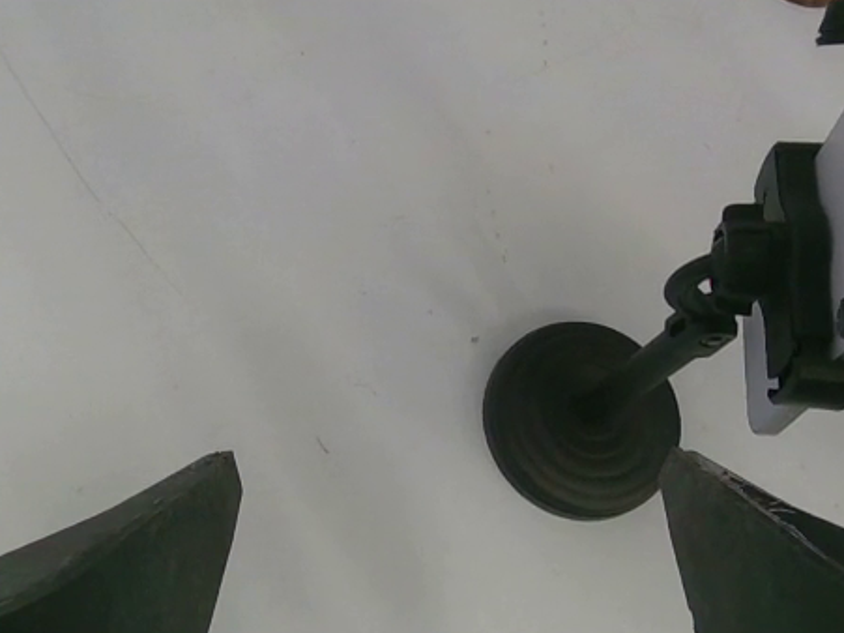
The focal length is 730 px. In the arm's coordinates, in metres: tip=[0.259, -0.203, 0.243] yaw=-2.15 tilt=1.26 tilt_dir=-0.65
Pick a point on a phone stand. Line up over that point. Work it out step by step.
Phone stand: at (582, 412)
Going straight down, the gripper lands at: (362, 570)
Error right in the picture ≈ 0.117 m
Error up in the picture ≈ 0.084 m
Picture right, in the arm's axes = (cos(yaw), sin(yaw)) = (cos(-2.15), sin(-2.15)) = (-0.547, -0.837)
Picture up, in the arm's axes = (-sin(yaw), cos(yaw)) = (0.837, -0.547)
Move = error right · picture right + error up · picture up = 0.117 · (-0.547, -0.837) + 0.084 · (0.837, -0.547) = (0.006, -0.144) m
Target = tip + move = (0.259, -0.203) + (0.006, -0.144) = (0.265, -0.347) m
Distance to move = √(0.006² + (-0.144)²) = 0.144 m
Lined up to begin with (within 0.02 m)? 0.144 ≥ 0.02, so no
